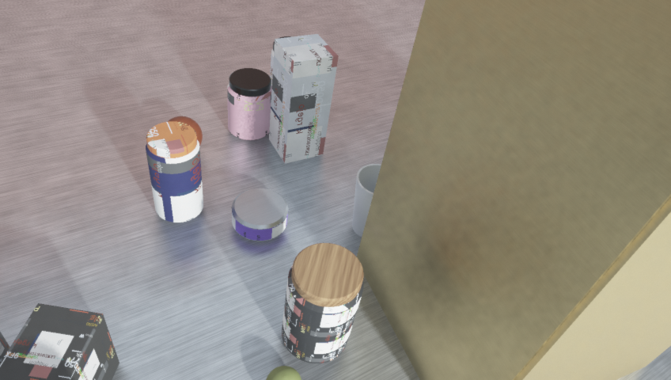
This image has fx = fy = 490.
| Euclidean the box located at column 301, row 96–the surface at column 186, row 191 | 9.2 inches |
| true distance the surface at column 408, row 331 to the can located at column 259, row 214 | 10.7 inches |
| the jar located at column 249, row 104 distance from viewpoint | 33.3 inches |
| the box located at column 301, row 96 camera depth | 31.0 inches |
| closer: the surface at column 435, row 274 or the surface at column 358, row 328 | the surface at column 435, row 274 |
| deeper object, the surface at column 186, row 191 vs the surface at column 300, row 338 | the surface at column 186, row 191 |
| distance to the can located at column 259, row 214 minus distance to the surface at column 408, row 331 | 4.3 inches |
| lens-to-surface at column 426, row 350 distance | 23.2 inches |
